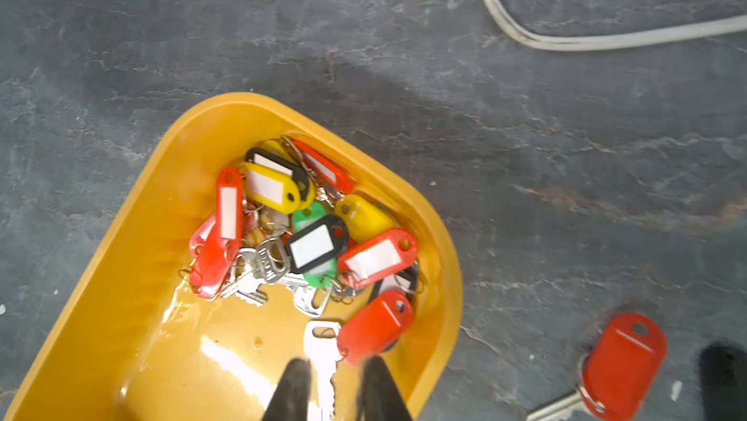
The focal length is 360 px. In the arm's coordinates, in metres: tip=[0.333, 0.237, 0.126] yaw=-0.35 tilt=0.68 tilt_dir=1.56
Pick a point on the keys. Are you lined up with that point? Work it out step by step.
Keys: pixel (306, 232)
Going straight down, the gripper lands at: (386, 295)
Gap right in the image ≈ -0.046 m
Gap up in the image ≈ 0.031 m
Image right, in the arm's axes = (cos(yaw), sin(yaw)) = (cos(-0.35), sin(-0.35)) = (0.939, -0.343)
Image up, in the arm's axes = (-sin(yaw), cos(yaw)) = (0.343, 0.939)
Move = gap right × image right + gap up × image up = -0.046 × (0.939, -0.343) + 0.031 × (0.343, 0.939) = (-0.033, 0.045) m
Goal = tip + move = (0.333, 0.237) + (-0.033, 0.045) = (0.300, 0.282) m
Length of the move = √((-0.033)² + 0.045²) = 0.056 m
Lined up (within 0.02 m)? 0.056 ≥ 0.02, so no
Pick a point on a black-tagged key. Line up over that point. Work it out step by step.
Black-tagged key: pixel (733, 402)
Going straight down, the gripper lands at: (386, 295)
Gap right in the image ≈ 0.155 m
Gap up in the image ≈ -0.037 m
Image right, in the arm's axes = (cos(yaw), sin(yaw)) = (cos(-0.35), sin(-0.35)) = (0.939, -0.343)
Image up, in the arm's axes = (-sin(yaw), cos(yaw)) = (0.343, 0.939)
Move = gap right × image right + gap up × image up = 0.155 × (0.939, -0.343) + (-0.037) × (0.343, 0.939) = (0.133, -0.088) m
Goal = tip + move = (0.333, 0.237) + (0.133, -0.088) = (0.466, 0.149) m
Length of the move = √(0.133² + (-0.088)²) = 0.159 m
Lined up before moving (within 0.02 m)? 0.159 ≥ 0.02, so no
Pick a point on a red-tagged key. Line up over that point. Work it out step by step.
Red-tagged key: pixel (618, 371)
Going straight down, the gripper lands at: (386, 295)
Gap right in the image ≈ 0.108 m
Gap up in the image ≈ -0.027 m
Image right, in the arm's axes = (cos(yaw), sin(yaw)) = (cos(-0.35), sin(-0.35)) = (0.939, -0.343)
Image up, in the arm's axes = (-sin(yaw), cos(yaw)) = (0.343, 0.939)
Move = gap right × image right + gap up × image up = 0.108 × (0.939, -0.343) + (-0.027) × (0.343, 0.939) = (0.092, -0.062) m
Goal = tip + move = (0.333, 0.237) + (0.092, -0.062) = (0.425, 0.175) m
Length of the move = √(0.092² + (-0.062)²) = 0.111 m
Lined up before moving (within 0.02 m)? 0.111 ≥ 0.02, so no
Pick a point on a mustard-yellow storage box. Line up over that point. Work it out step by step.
Mustard-yellow storage box: pixel (146, 343)
Going straight down, the gripper lands at: (386, 295)
Gap right in the image ≈ -0.160 m
Gap up in the image ≈ -0.038 m
Image right, in the arm's axes = (cos(yaw), sin(yaw)) = (cos(-0.35), sin(-0.35)) = (0.939, -0.343)
Image up, in the arm's axes = (-sin(yaw), cos(yaw)) = (0.343, 0.939)
Move = gap right × image right + gap up × image up = -0.160 × (0.939, -0.343) + (-0.038) × (0.343, 0.939) = (-0.163, 0.019) m
Goal = tip + move = (0.333, 0.237) + (-0.163, 0.019) = (0.170, 0.256) m
Length of the move = √((-0.163)² + 0.019²) = 0.164 m
Lined up before moving (within 0.02 m)? 0.164 ≥ 0.02, so no
